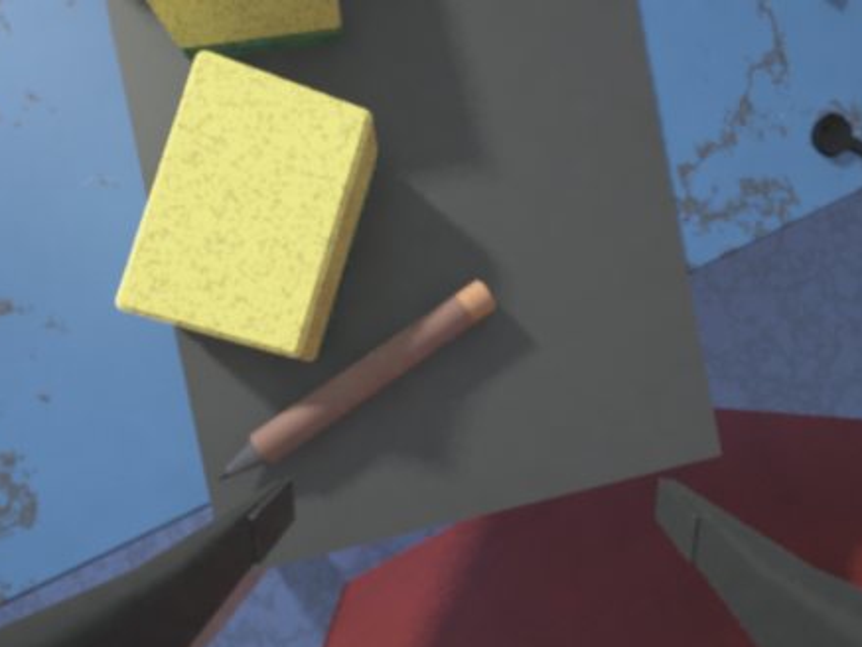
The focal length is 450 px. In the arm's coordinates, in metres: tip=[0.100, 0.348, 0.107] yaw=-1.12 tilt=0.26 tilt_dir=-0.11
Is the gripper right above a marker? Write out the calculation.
Marker: pixel (361, 379)
Going straight down, the gripper lands at: (455, 458)
Offset right in the picture ~ -0.038 m
Offset up in the picture ~ 0.034 m
Picture right, in the arm's axes = (cos(yaw), sin(yaw)) = (cos(-1.12), sin(-1.12)) = (0.436, -0.900)
Picture up, in the arm's axes = (-sin(yaw), cos(yaw)) = (0.900, 0.436)
Move = offset right * picture right + offset up * picture up = -0.038 * (0.436, -0.900) + 0.034 * (0.900, 0.436) = (0.014, 0.049) m
Target = tip + move = (0.100, 0.348) + (0.014, 0.049) = (0.114, 0.397) m
Length of the move = sqrt(0.014**2 + 0.049**2) = 0.051 m
Lined up (within 0.02 m)? 0.051 >= 0.02, so no
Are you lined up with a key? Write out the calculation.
Key: pixel (841, 139)
Going straight down, the gripper lands at: (455, 458)
Offset right in the picture ~ 0.193 m
Offset up in the picture ~ 0.158 m
Picture right, in the arm's axes = (cos(yaw), sin(yaw)) = (cos(-1.12), sin(-1.12)) = (0.436, -0.900)
Picture up, in the arm's axes = (-sin(yaw), cos(yaw)) = (0.900, 0.436)
Move = offset right * picture right + offset up * picture up = 0.193 * (0.436, -0.900) + 0.158 * (0.900, 0.436) = (0.226, -0.105) m
Target = tip + move = (0.100, 0.348) + (0.226, -0.105) = (0.326, 0.243) m
Length of the move = sqrt(0.226**2 + (-0.105)**2) = 0.249 m
Lined up (within 0.02 m)? 0.249 >= 0.02, so no
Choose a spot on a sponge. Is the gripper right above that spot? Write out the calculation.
Sponge: pixel (253, 212)
Going straight down, the gripper lands at: (455, 458)
Offset right in the picture ~ -0.071 m
Offset up in the picture ~ 0.089 m
Picture right, in the arm's axes = (cos(yaw), sin(yaw)) = (cos(-1.12), sin(-1.12)) = (0.436, -0.900)
Picture up, in the arm's axes = (-sin(yaw), cos(yaw)) = (0.900, 0.436)
Move = offset right * picture right + offset up * picture up = -0.071 * (0.436, -0.900) + 0.089 * (0.900, 0.436) = (0.049, 0.103) m
Target = tip + move = (0.100, 0.348) + (0.049, 0.103) = (0.149, 0.451) m
Length of the move = sqrt(0.049**2 + 0.103**2) = 0.114 m
Lined up (within 0.02 m)? 0.114 >= 0.02, so no
